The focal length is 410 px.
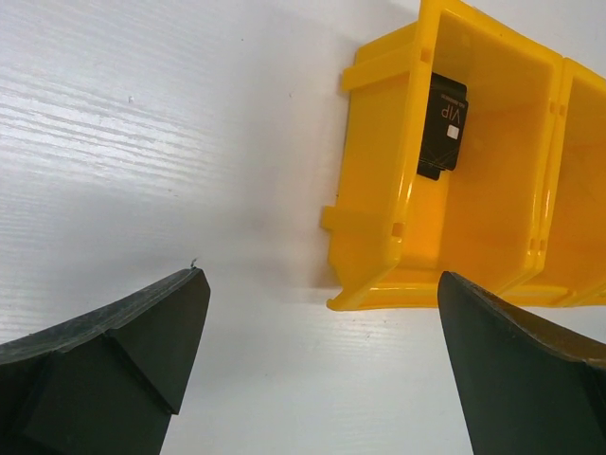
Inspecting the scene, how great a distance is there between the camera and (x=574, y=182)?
1.117 ft

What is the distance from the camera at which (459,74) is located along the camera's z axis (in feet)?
0.925

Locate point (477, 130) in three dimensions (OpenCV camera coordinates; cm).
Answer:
(13.1, -7.3, 29.9)

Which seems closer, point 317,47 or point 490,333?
point 490,333

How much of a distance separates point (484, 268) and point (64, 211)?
25.6 centimetres

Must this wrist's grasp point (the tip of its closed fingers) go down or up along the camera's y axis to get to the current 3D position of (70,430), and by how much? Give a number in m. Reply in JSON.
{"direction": "down", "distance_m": 0.019}

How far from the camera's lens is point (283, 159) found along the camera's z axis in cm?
25.7

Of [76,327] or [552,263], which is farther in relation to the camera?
[552,263]

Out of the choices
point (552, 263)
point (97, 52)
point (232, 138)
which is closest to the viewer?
point (97, 52)

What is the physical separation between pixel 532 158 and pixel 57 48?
27.3cm

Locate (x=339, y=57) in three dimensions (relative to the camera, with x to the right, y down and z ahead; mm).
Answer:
(24, -111, 267)

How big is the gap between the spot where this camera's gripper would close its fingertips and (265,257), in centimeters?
11.3

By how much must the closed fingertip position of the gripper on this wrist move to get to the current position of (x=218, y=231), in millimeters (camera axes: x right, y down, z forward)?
(-56, -16, 95)

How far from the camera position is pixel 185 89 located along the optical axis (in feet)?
0.751

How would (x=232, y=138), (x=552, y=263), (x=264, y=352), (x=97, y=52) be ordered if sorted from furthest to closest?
(x=552, y=263), (x=264, y=352), (x=232, y=138), (x=97, y=52)

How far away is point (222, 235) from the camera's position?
0.245m

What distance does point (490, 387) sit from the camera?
3.70 inches

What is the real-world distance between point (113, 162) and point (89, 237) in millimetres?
40

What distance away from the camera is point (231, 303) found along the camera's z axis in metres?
0.251

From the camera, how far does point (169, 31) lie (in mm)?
223

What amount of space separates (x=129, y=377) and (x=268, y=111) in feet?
0.610

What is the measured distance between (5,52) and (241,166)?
0.119 meters

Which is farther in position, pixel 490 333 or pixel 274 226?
pixel 274 226

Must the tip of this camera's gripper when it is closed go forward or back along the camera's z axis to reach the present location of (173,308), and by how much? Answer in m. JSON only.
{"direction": "back", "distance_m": 0.027}

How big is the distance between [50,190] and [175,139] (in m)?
0.064

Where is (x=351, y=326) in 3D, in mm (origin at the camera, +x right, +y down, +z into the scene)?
(35, 71, 291)

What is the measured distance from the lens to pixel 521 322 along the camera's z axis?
89mm
